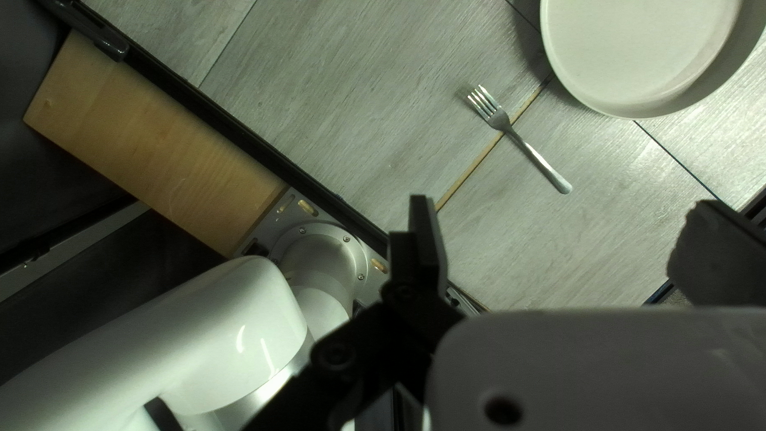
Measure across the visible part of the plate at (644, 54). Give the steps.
True size ≈ 21.7 cm
Edge pixels: (549, 59), (745, 59)
Size in the image = 745 - 549 = 196 px
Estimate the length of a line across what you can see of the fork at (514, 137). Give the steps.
True size ≈ 17.4 cm
Edge pixels: (473, 91), (565, 194)
Size in the image = sqrt((565 - 473)^2 + (194 - 91)^2) = 138 px
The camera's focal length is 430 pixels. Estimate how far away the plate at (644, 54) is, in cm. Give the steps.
Distance = focal length * true size / size in the image = 430 * 21.7 / 196 = 47.6 cm
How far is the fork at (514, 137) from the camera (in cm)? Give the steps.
Distance = focal length * true size / size in the image = 430 * 17.4 / 138 = 54.2 cm
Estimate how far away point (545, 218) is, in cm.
55.1
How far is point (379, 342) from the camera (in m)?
0.099
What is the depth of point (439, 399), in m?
0.070
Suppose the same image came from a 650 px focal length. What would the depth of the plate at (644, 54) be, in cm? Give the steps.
Distance = focal length * true size / size in the image = 650 * 21.7 / 196 = 72.0 cm
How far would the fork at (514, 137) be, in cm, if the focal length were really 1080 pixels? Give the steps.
Distance = focal length * true size / size in the image = 1080 * 17.4 / 138 = 136.2 cm
